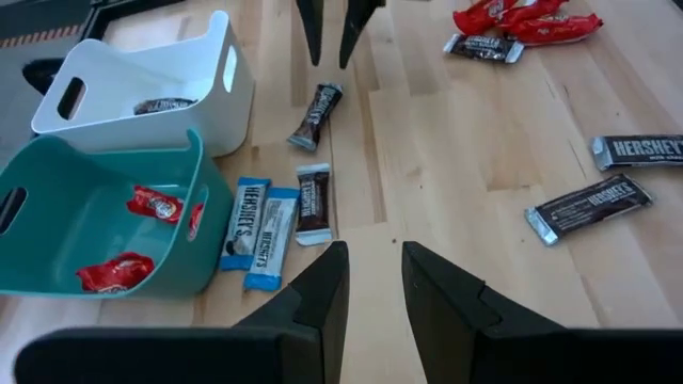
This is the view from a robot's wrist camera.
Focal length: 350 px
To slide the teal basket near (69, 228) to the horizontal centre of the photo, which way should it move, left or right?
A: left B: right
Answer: B
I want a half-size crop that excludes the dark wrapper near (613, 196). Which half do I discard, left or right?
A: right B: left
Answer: A
